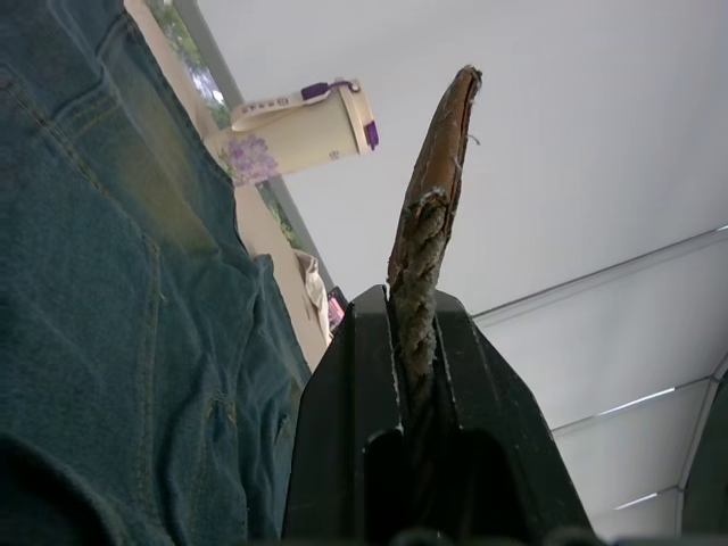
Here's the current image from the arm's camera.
the spot at pixel (35, 419) camera distance (inches): 5.6
farther target (the spot at pixel (3, 288), the spot at pixel (126, 115)): spot at pixel (126, 115)
the spot at pixel (321, 370) or the spot at pixel (154, 491) in front: spot at pixel (321, 370)
the spot at pixel (137, 211) z-depth (inches): 10.2
estimated 3D distance, the spot at pixel (126, 115) to the spot at pixel (3, 288) (inches): 7.1
the spot at pixel (137, 211) distance from the spot at pixel (115, 292) (inches): 2.7
depth reading for the spot at pixel (115, 292) (inches): 8.3
real distance the spot at pixel (154, 491) to the spot at pixel (321, 370) (inches): 6.6
